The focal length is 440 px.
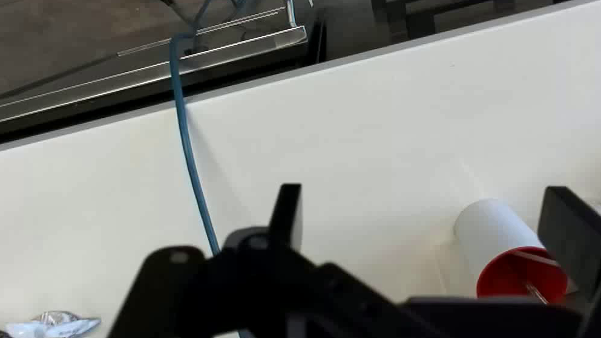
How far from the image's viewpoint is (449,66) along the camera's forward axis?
0.448 m

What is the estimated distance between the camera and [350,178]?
50.6 centimetres

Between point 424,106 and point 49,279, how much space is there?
0.507 meters

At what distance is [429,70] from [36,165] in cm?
44.8

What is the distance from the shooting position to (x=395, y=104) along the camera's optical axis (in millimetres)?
468

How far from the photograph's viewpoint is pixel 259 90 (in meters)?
0.472

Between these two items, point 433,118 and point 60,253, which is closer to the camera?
point 433,118

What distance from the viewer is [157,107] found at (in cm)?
50.4

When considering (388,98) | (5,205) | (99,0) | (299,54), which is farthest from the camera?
(99,0)

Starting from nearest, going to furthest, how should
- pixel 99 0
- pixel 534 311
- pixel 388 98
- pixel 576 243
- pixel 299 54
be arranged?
pixel 534 311 < pixel 576 243 < pixel 388 98 < pixel 299 54 < pixel 99 0

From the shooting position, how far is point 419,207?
1.691 feet

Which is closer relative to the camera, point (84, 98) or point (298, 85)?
point (298, 85)

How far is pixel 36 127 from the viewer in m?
0.560

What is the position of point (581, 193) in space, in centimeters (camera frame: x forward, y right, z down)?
(49.2, 32.6, 2.9)

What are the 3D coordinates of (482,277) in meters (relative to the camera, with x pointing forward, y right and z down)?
(0.429, 0.179, 0.108)

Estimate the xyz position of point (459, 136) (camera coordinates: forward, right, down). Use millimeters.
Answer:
(477, 176, -35)

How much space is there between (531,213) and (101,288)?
1.773 ft

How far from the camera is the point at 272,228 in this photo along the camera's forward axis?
12.5cm

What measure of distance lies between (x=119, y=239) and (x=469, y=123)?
17.06 inches

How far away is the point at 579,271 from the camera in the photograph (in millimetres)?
128

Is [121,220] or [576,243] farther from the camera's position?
[121,220]

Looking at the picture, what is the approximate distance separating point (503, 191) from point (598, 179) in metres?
0.108

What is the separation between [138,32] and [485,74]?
1135 mm
